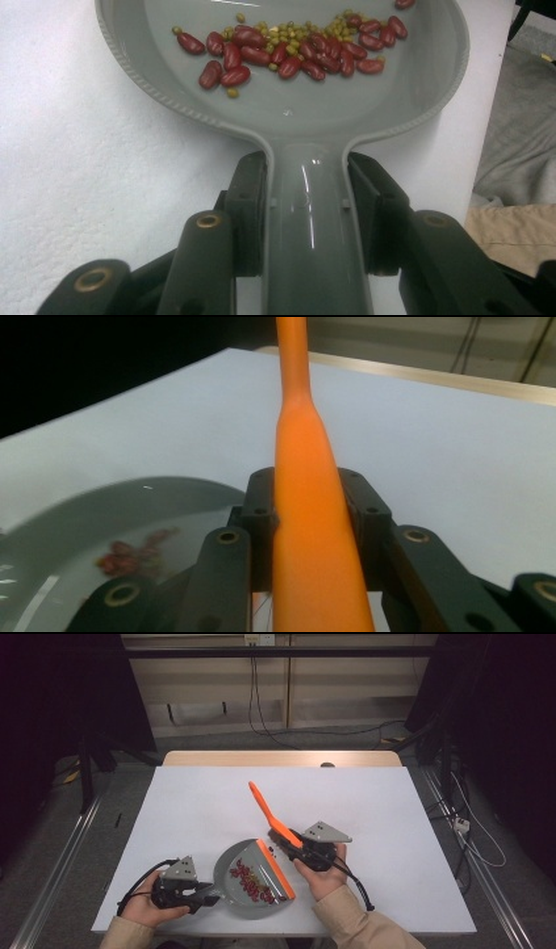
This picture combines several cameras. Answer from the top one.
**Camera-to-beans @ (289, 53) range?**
16.8 cm

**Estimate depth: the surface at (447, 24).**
16.4 cm

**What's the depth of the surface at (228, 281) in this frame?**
5.2 cm

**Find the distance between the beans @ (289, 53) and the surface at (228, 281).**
14.4 cm

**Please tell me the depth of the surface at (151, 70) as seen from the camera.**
13.1 cm

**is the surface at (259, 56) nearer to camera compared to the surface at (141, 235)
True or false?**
False

